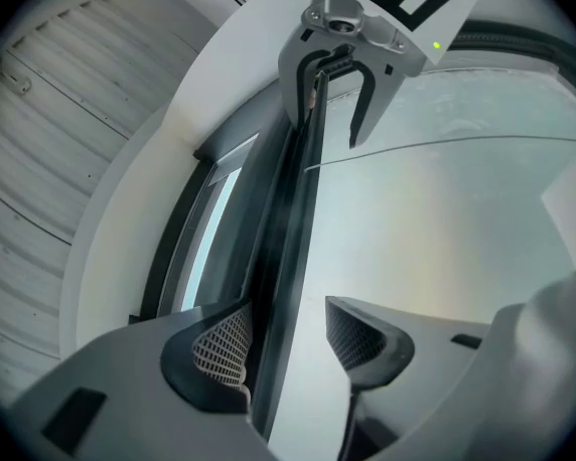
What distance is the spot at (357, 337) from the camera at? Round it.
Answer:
Roughly 7 centimeters
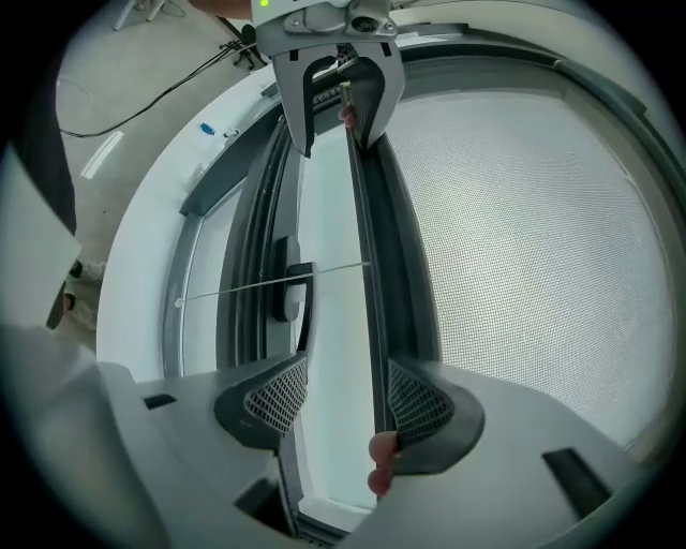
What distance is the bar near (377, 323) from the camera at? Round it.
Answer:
Roughly 11 centimeters
